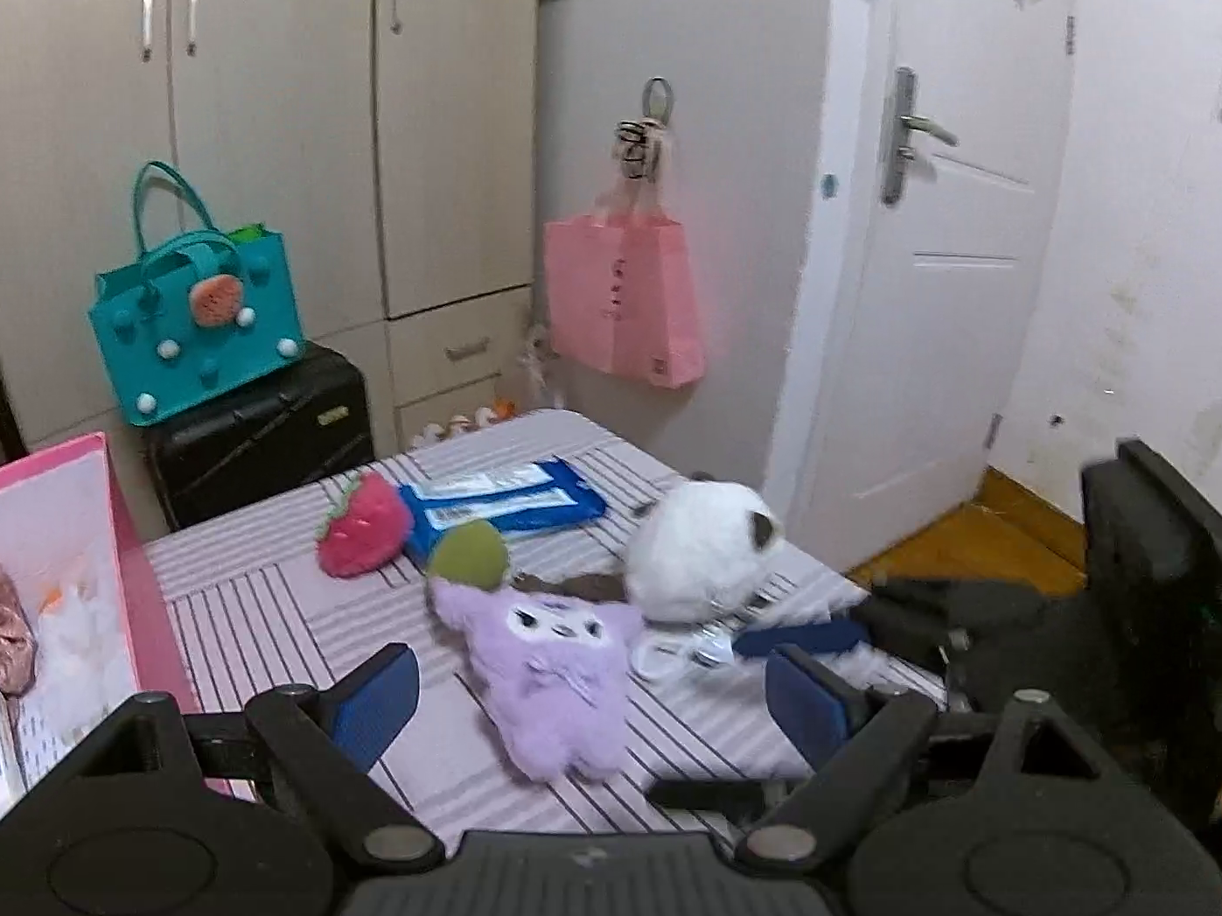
- For a 0.87 in opening, is the red strawberry plush @ <359, 535> narrow enough?
- No.
- Hey, which is nearer the camera, the purple plush @ <548, 670> or the white door?
- Pretty sure it's the purple plush.
- hey which is further back, the teal bag @ <198, 338> or the pink box
- My answer is the teal bag.
